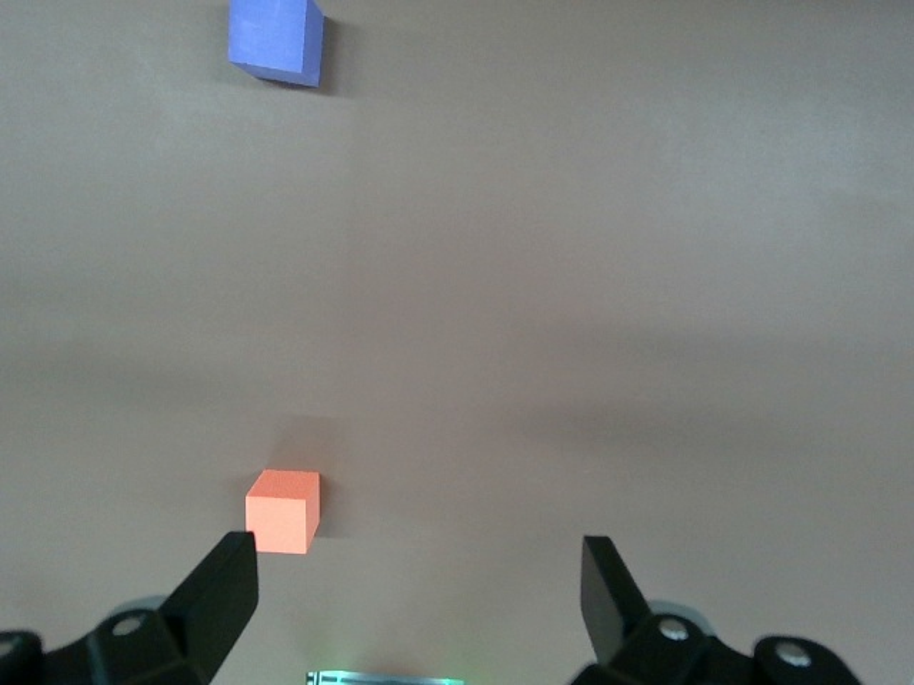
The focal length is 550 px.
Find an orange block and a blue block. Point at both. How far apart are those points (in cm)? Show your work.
Orange block: pixel (283, 498), depth ≈ 55.1 cm
Blue block: pixel (274, 34), depth ≈ 44.0 cm
Difference across the image ≈ 40.4 cm
Depth difference = 55.1 - 44.0 = 11.1 cm
Straight-line distance = sqrt(difference across the image^2 + depth difference^2) = sqrt(40.4^2 + 11.1^2) = 41.9 cm
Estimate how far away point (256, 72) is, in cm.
47.0
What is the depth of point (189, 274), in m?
0.545
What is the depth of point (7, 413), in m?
0.577
